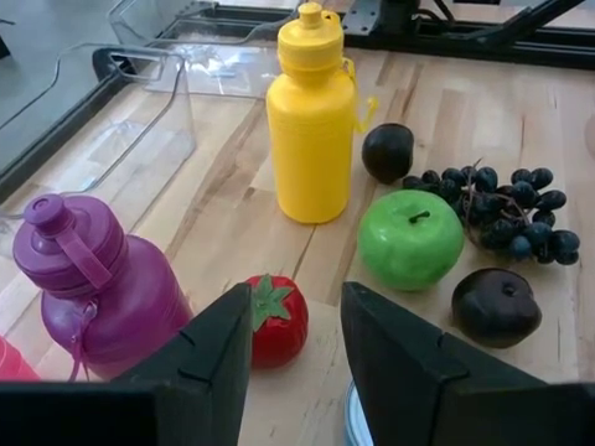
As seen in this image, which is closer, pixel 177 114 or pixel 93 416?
pixel 93 416

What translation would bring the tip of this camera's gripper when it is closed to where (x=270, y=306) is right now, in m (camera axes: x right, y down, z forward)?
(-0.019, 0.038, 0.170)

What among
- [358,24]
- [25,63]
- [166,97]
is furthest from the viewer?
[25,63]

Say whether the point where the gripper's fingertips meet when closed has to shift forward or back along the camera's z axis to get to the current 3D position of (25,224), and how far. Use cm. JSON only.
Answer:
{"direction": "forward", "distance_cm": 6.1}

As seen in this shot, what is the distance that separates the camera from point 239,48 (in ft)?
2.10

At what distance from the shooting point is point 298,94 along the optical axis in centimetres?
30.5

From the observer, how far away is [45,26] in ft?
9.50

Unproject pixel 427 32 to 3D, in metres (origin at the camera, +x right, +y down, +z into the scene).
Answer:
(0.193, -0.286, 0.620)

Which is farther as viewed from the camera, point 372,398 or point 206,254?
point 206,254

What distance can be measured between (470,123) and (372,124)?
115 mm

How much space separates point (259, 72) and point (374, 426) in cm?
57.7

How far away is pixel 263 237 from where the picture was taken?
39.6cm

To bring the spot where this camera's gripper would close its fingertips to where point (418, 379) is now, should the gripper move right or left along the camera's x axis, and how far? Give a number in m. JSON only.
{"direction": "right", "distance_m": 0.019}

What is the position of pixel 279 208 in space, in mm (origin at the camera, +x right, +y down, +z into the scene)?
(-20, -15, 420)

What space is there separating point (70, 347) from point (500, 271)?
291 millimetres

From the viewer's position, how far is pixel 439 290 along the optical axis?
1.160ft

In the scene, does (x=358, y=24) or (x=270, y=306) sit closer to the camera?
(x=270, y=306)

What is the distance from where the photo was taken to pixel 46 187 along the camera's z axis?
0.46m

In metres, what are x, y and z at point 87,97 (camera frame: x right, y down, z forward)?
(-0.303, -0.182, 0.553)

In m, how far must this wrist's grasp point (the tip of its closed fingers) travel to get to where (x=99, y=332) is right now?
0.13

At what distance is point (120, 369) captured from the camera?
205 mm

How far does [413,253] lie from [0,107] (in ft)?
9.00

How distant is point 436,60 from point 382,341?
603 mm

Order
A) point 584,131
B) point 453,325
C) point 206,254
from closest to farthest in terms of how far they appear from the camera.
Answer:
point 453,325, point 206,254, point 584,131

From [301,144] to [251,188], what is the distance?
13.1 cm

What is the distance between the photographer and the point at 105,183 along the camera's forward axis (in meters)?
0.46

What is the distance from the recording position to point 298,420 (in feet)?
0.94
